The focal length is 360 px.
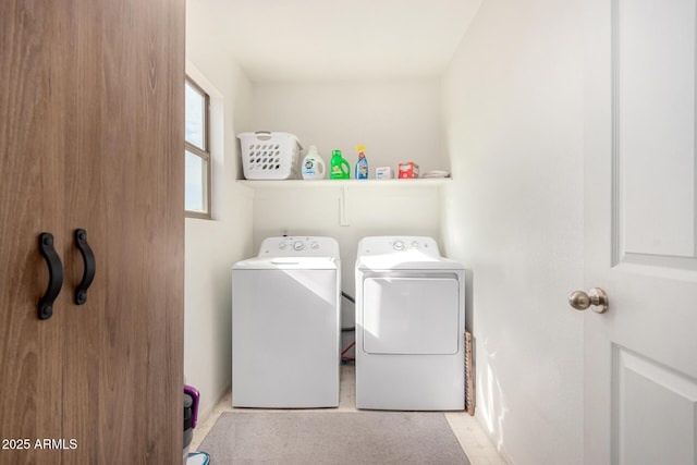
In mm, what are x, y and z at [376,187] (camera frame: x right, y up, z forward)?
(233, 375, 3025)

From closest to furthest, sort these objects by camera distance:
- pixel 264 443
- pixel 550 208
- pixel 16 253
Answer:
pixel 16 253
pixel 550 208
pixel 264 443

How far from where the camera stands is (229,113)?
253cm

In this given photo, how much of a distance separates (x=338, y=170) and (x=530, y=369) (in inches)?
73.5

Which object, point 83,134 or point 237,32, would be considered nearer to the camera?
point 83,134

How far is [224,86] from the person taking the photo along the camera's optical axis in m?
2.44

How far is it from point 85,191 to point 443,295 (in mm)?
1961

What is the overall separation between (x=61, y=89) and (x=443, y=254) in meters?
2.70

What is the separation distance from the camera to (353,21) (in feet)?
7.17

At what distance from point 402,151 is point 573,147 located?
1985 millimetres

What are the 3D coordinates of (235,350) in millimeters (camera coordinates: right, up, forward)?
(-705, -735, 2252)

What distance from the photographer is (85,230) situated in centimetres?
61

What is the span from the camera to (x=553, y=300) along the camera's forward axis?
1.28 m

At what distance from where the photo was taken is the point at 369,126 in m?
3.09

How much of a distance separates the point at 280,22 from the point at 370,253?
1681 millimetres

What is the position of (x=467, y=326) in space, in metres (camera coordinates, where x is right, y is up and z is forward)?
(0.78, -0.61, 2.36)

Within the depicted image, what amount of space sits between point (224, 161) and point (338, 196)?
0.99 m

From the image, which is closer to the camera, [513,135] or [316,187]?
[513,135]

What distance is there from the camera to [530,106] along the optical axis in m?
1.44

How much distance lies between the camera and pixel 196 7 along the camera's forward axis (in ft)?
6.48

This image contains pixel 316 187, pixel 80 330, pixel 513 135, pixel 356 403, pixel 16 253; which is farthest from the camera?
pixel 316 187

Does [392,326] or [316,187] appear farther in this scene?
[316,187]

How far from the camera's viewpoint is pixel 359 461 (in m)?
1.76
